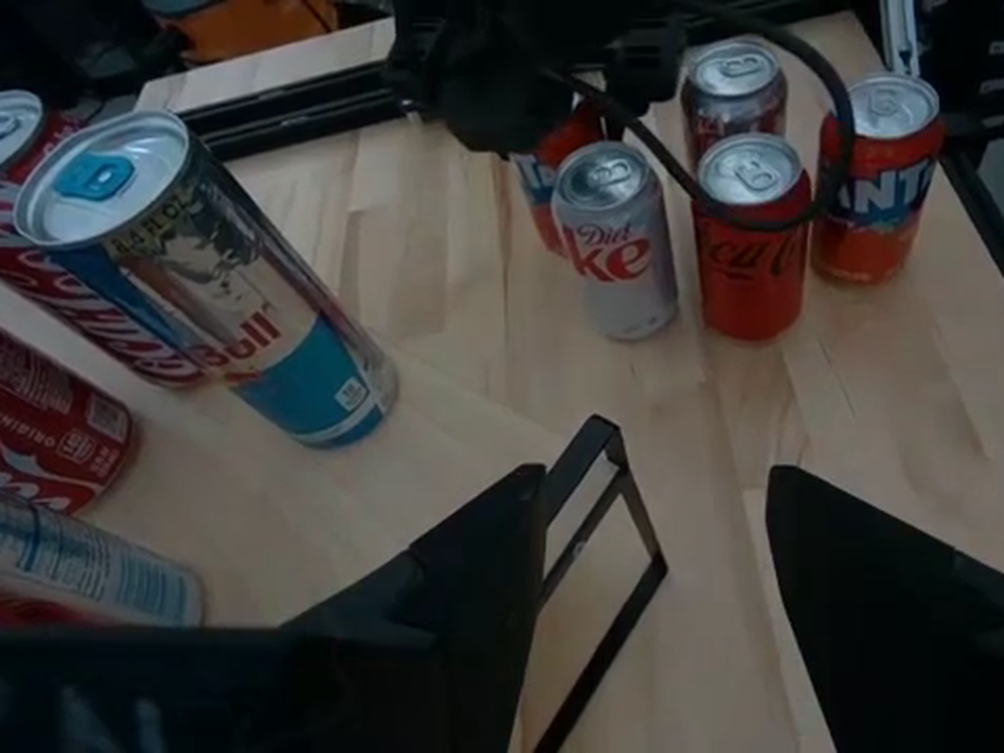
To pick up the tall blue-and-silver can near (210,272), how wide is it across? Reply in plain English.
Just about 2.0 in.
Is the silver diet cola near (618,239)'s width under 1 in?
nope
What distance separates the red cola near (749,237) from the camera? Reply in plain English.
14.2 in from the camera.
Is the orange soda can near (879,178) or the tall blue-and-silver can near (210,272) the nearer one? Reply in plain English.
The tall blue-and-silver can is closer to the camera.
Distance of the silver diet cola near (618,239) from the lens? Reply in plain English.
Close to 14.8 in.
